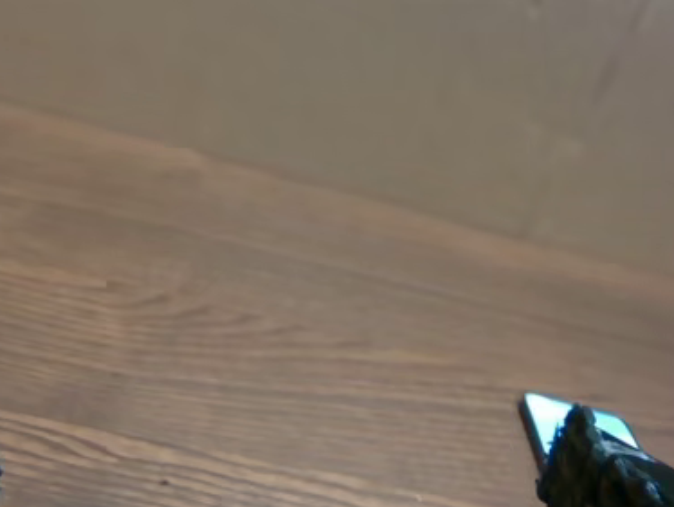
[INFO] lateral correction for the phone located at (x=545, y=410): right
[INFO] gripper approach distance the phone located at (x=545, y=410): 23 cm
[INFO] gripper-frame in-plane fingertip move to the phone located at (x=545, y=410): 18 cm right, 20 cm down
